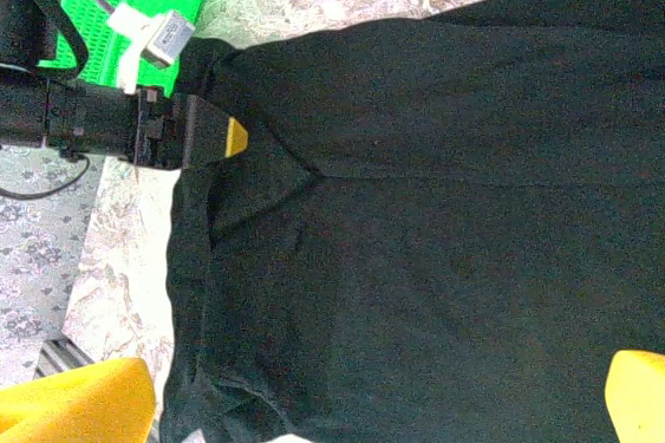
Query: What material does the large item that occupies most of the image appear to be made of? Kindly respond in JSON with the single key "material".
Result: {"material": "fabric"}
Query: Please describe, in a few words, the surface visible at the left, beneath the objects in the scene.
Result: A pale, marble-patterned surface
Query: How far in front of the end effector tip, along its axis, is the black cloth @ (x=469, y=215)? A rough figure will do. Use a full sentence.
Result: Projected onto the approach axis, the distance from the fingertips to the black cloth @ (x=469, y=215) comes to 21cm.
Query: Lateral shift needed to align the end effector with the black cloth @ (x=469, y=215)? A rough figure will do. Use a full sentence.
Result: With respect to the gripper tips, the lateral displacement of the black cloth @ (x=469, y=215) is 6cm right.
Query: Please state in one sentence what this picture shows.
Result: A black garment lies spread out beneath the camera, with a black robotic arm with a yellow tip reaching its collar, a bright green perforated object at the top left, and yellow gripper fingers at the lower corners.
